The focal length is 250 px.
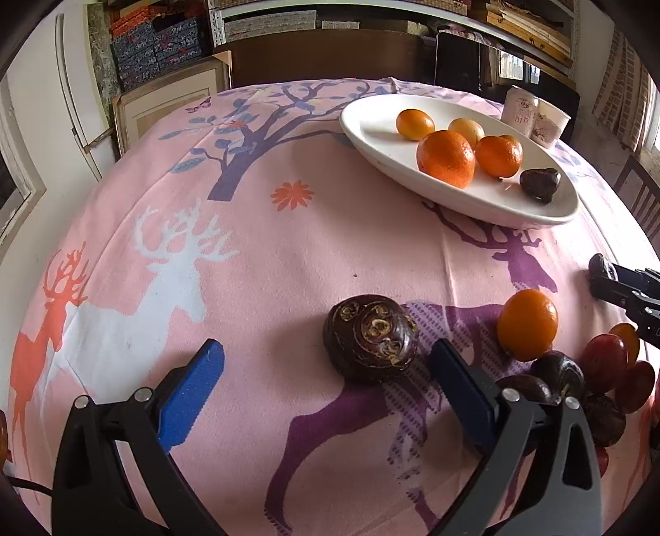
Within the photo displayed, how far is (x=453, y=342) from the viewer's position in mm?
115

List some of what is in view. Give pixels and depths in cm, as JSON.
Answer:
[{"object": "pink deer tablecloth", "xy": [289, 248], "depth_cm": 15.3}, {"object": "orange", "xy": [527, 324], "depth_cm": 9.1}]

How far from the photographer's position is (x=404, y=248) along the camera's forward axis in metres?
0.151

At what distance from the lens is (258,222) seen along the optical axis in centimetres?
16.7

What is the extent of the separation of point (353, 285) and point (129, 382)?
14.0 cm

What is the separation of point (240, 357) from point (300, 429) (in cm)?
4.5

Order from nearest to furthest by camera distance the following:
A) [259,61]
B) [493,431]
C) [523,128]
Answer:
[493,431] → [523,128] → [259,61]

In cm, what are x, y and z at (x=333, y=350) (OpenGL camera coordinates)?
(0.3, -3.4, -10.4)

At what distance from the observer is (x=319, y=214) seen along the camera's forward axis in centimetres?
16.9

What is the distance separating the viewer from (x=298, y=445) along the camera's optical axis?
89mm

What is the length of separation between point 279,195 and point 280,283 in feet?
0.259

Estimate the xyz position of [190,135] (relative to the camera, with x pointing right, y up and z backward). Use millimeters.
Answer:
(-188, 187, -278)

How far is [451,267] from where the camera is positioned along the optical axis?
142mm

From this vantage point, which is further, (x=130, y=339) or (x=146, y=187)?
(x=146, y=187)

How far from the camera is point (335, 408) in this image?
0.325ft

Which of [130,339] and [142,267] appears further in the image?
[142,267]

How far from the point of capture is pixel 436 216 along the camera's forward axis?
167mm

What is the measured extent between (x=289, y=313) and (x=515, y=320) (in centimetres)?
11.4
